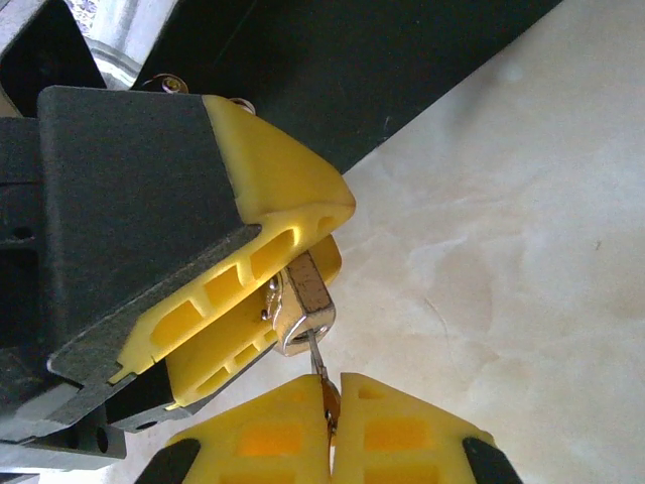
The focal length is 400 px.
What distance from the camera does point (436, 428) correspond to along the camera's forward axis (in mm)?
67

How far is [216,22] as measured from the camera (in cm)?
9.8

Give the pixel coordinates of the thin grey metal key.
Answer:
(320, 367)

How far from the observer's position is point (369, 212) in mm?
153

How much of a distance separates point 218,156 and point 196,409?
0.08m

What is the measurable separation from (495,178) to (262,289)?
7.5 centimetres

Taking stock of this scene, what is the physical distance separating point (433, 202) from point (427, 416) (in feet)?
0.25

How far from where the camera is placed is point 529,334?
10.1 centimetres

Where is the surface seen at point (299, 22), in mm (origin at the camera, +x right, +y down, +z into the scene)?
(-6, -60, 105)

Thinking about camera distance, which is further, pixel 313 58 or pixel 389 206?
pixel 389 206

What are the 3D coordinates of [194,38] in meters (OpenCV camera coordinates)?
(-0.033, -0.053, 0.101)

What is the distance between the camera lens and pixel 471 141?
124mm

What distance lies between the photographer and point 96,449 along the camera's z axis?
0.310 feet

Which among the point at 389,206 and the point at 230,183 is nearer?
the point at 230,183

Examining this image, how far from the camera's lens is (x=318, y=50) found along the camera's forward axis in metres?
0.12

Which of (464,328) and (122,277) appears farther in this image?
(464,328)

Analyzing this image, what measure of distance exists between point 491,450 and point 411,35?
0.356ft

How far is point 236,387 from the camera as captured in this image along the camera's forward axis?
0.661ft
